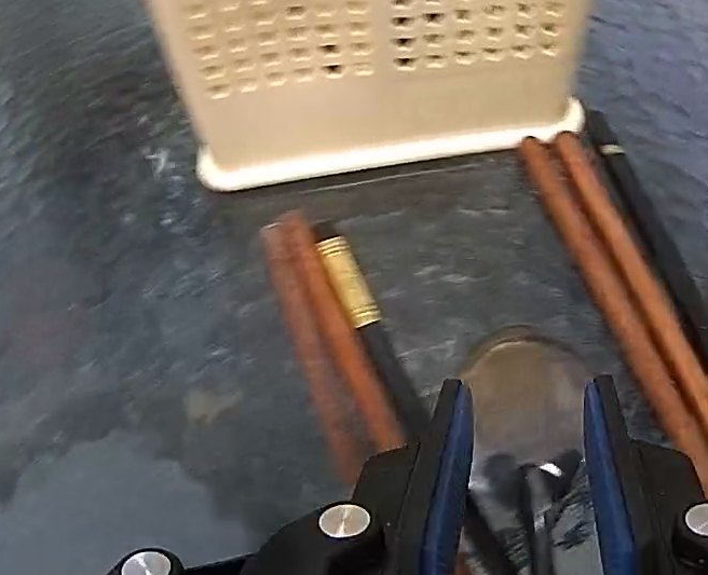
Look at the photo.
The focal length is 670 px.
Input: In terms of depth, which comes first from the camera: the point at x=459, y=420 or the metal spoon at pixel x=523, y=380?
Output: Going with the point at x=459, y=420.
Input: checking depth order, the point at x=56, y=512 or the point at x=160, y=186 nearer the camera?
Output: The point at x=56, y=512 sits closer.
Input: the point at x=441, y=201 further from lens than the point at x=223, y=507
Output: yes
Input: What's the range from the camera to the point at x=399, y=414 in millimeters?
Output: It's roughly 158 mm from the lens.
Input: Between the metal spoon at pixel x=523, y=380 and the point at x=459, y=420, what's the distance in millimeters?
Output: Straight line: 63 mm.
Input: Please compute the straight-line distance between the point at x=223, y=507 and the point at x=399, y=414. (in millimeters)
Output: Somewhere around 50 mm.
